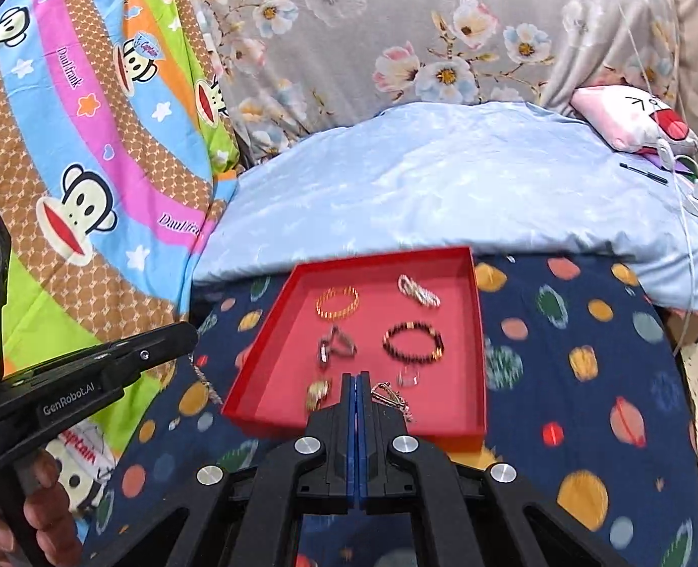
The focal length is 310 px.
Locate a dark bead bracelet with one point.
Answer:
(413, 346)

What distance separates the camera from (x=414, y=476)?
0.065 meters

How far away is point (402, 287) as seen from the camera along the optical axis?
0.405 metres

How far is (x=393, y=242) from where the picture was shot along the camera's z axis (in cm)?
43.7

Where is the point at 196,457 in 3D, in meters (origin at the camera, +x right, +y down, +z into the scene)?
(-0.176, 0.194, 0.285)

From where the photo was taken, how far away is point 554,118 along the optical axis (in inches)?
30.44

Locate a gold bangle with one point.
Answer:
(337, 300)

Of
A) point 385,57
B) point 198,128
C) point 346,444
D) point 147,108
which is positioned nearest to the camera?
point 346,444

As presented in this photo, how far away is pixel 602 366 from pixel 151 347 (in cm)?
37.4

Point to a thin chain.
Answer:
[205, 380]

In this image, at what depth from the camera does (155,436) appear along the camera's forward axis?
32.0 cm

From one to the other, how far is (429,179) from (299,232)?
0.275 meters

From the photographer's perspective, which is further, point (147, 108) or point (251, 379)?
point (147, 108)

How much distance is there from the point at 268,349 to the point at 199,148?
0.718 meters

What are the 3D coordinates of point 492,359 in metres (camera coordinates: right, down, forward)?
(0.145, 0.075, 0.285)

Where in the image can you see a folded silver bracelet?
(336,350)

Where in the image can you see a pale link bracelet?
(418, 290)

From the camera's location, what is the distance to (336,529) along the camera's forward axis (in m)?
0.199

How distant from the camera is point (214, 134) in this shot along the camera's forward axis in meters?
0.908

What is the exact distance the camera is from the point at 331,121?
1097 mm

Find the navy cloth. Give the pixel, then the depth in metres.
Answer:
(582, 396), 0.218 metres

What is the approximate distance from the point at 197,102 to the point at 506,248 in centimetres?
101.6

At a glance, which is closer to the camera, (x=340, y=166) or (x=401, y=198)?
(x=401, y=198)
